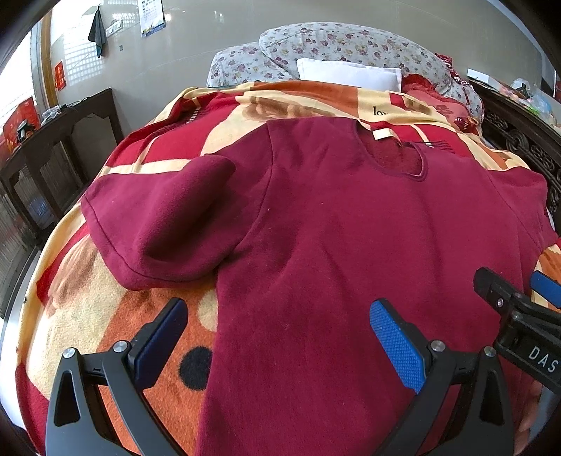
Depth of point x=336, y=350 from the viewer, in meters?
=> 0.115m.
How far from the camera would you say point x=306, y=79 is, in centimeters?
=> 64.1cm.
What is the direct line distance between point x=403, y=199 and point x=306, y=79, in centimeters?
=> 71.6cm.
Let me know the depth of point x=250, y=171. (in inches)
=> 8.1in.
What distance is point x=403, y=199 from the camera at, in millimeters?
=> 175mm.
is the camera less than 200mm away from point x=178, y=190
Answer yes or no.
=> Yes.
